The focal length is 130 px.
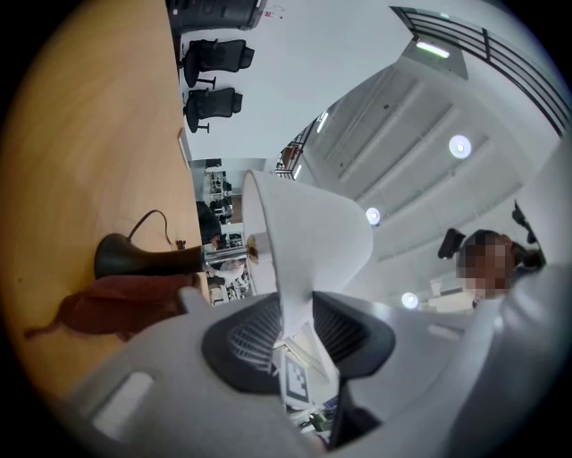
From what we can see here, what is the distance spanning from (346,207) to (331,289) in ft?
0.297

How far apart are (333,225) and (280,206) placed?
0.055 metres

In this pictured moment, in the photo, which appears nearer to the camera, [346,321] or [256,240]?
[346,321]

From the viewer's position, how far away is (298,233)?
10.8cm

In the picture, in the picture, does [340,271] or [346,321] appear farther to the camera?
[340,271]

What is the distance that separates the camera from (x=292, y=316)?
101mm

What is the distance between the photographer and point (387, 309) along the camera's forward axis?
0.063 metres

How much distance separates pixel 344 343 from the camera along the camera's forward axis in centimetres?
6.5

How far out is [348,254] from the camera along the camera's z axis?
131mm

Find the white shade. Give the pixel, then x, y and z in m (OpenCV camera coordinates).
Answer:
(313, 233), at (0.019, 0.006, 0.114)

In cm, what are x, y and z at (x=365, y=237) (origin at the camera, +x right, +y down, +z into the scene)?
(8.8, 1.3, 14.8)

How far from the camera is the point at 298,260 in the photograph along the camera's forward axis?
0.340 feet

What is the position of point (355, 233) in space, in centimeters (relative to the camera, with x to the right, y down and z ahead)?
(7.0, 0.7, 13.9)

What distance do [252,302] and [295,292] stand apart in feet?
0.112

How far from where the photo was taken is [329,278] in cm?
12.0

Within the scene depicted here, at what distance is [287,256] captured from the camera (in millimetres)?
100

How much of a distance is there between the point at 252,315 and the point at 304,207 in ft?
0.298

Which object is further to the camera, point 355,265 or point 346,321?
point 355,265
